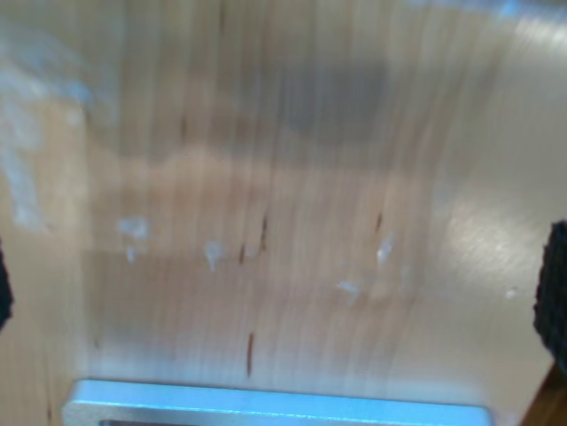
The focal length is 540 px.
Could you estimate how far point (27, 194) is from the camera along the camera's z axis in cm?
13.5

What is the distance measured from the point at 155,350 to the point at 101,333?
0.054 ft

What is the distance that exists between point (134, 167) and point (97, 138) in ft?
0.035

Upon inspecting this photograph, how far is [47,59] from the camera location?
11.7 cm

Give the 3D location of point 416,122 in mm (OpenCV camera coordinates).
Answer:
(30, -21, 126)

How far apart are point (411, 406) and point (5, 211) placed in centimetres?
13.4

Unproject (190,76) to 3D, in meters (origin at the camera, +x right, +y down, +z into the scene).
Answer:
(-0.022, -0.030, 0.120)

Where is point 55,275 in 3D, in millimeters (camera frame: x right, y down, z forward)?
(-64, 17, 148)

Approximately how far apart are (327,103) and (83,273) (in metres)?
0.081

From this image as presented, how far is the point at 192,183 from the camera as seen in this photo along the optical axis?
134 millimetres

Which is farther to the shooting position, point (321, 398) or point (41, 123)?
point (321, 398)

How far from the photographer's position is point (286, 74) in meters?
0.120

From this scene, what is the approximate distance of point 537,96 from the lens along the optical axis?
0.124 metres

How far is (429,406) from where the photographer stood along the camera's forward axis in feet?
0.582

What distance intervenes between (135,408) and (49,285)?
1.86 inches

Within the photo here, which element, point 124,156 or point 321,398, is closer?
point 124,156

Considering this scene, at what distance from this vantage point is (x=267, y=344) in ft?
0.534

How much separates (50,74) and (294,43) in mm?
54

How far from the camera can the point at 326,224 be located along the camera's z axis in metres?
0.141

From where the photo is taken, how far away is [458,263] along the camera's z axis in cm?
14.8

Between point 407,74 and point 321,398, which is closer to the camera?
point 407,74
